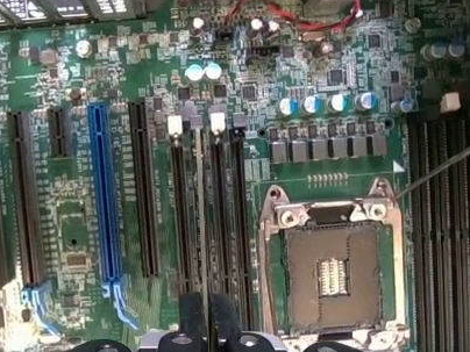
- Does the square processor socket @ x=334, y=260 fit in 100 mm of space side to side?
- Yep.
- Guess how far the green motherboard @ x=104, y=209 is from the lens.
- Approximately 237 mm.
